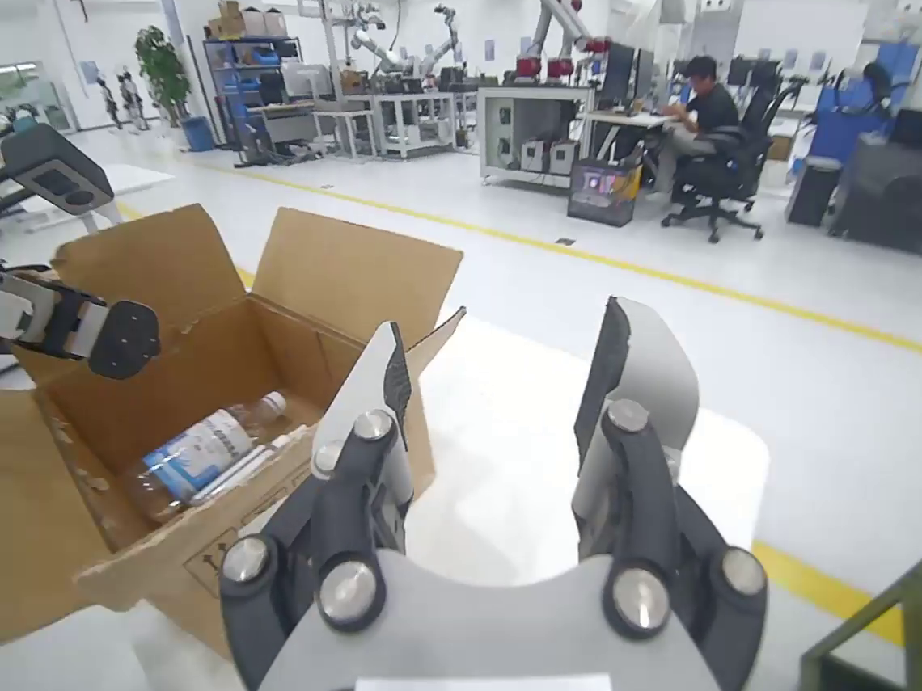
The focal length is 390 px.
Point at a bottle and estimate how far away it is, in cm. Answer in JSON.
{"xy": [163, 482], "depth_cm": 38.9}
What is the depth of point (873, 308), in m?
1.933
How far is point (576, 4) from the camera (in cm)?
354.2
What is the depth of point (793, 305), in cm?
196.4
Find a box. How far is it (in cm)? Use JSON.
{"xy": [310, 331], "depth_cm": 46.0}
